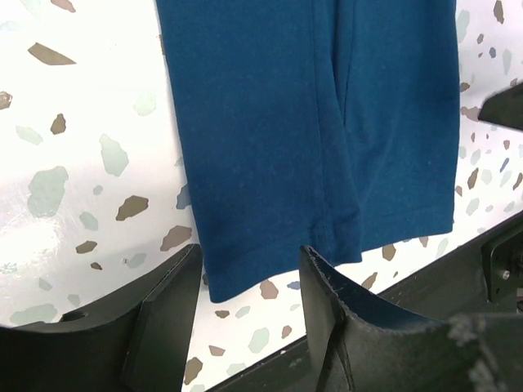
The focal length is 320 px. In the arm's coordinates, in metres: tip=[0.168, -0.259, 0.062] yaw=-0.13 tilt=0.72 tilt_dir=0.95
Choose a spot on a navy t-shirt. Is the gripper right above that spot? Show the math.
Navy t-shirt: at (310, 122)
Spot straight below the gripper: (220, 222)
Gap right in the picture ≈ 0.061 m
Gap up in the picture ≈ 0.058 m
Picture right, in the arm's axes = (cos(yaw), sin(yaw)) = (cos(-0.13), sin(-0.13)) = (0.992, -0.130)
Picture up, in the arm's axes = (-sin(yaw), cos(yaw)) = (0.130, 0.992)
Move = gap right × picture right + gap up × picture up = 0.061 × (0.992, -0.130) + 0.058 × (0.130, 0.992) = (0.068, 0.050) m
Target = tip + move = (0.168, -0.259) + (0.068, 0.050) = (0.236, -0.209) m
Length of the move = √(0.068² + 0.050²) = 0.084 m
Lined up (within 0.02 m)? 0.084 ≥ 0.02, so no
